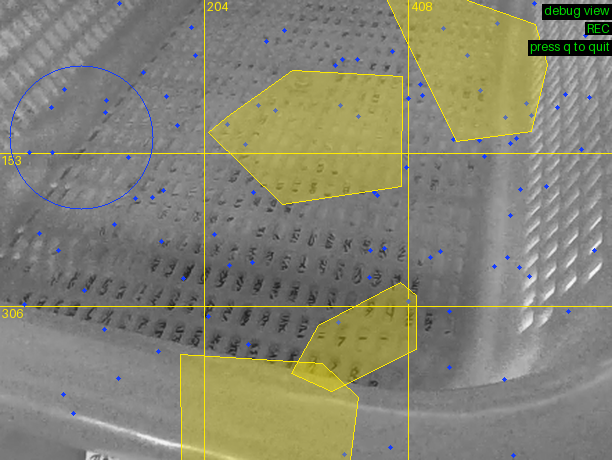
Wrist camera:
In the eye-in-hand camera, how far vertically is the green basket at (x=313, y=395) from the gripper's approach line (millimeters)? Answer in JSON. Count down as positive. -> {"down_mm": -21}
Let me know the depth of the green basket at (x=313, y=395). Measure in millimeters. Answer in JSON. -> {"estimate_mm": 69}
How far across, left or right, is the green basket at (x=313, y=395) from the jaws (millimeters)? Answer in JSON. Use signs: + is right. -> {"right_mm": -5}
